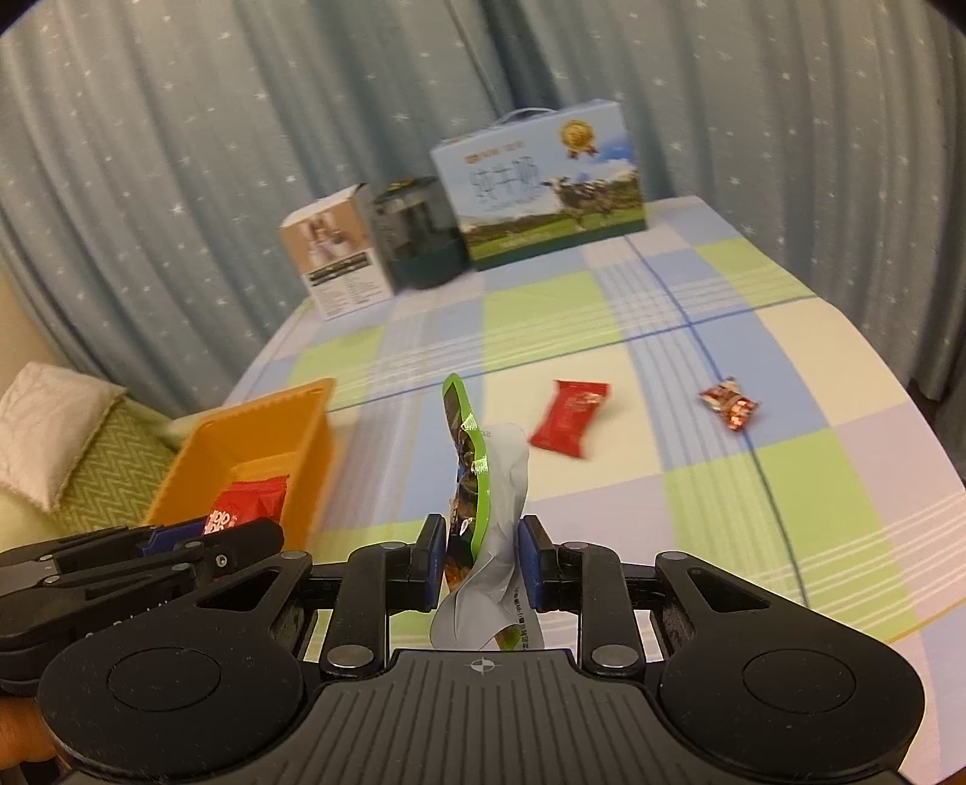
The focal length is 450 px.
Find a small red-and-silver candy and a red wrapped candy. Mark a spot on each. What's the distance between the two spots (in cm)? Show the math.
Small red-and-silver candy: at (729, 405), depth ≈ 31.8 cm
Red wrapped candy: at (568, 417), depth ≈ 35.0 cm
Offset in the image plane ≈ 12.8 cm
Depth offset = 35.0 − 31.8 = 3.2 cm
Distance = √(offset in the image plane² + depth offset²) = √(12.8² + 3.2²) = 13.2 cm
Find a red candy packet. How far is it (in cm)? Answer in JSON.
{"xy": [251, 499], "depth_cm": 19.3}
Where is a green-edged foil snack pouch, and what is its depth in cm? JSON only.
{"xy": [483, 483], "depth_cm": 13.9}
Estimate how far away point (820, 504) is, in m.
0.24
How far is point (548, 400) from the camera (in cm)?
41.2
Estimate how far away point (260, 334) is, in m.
1.03
